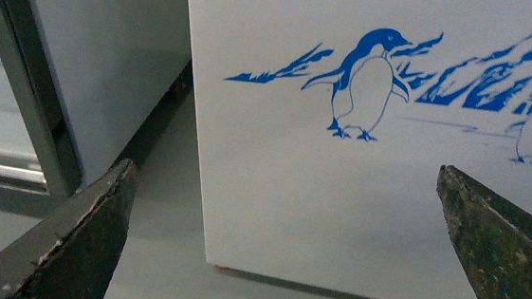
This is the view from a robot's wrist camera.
> In this wrist-cam shot, is the fridge @ 372,1 on the left or the right side of the fingers?
Right.
> Would the hand remain short of the fridge @ 372,1 following a 10 centimetres forward move along its axis?
Yes.
